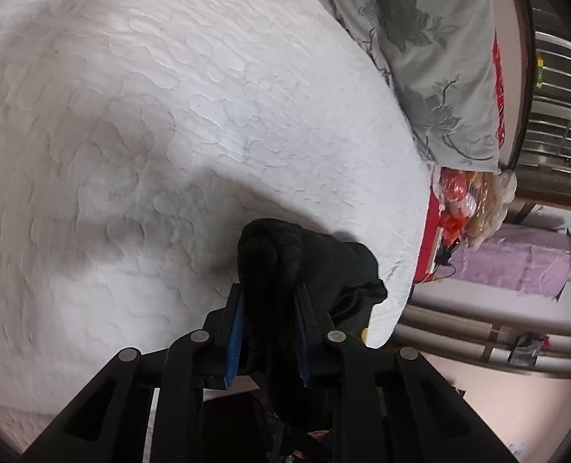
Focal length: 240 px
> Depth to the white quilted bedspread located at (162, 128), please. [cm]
11 cm
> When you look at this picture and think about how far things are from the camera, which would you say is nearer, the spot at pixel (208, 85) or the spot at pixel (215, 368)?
the spot at pixel (215, 368)
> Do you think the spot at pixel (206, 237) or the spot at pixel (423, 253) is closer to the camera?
the spot at pixel (206, 237)
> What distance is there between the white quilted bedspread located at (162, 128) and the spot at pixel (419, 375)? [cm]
15 cm
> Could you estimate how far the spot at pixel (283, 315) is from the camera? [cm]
12 cm
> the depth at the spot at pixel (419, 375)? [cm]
6 cm
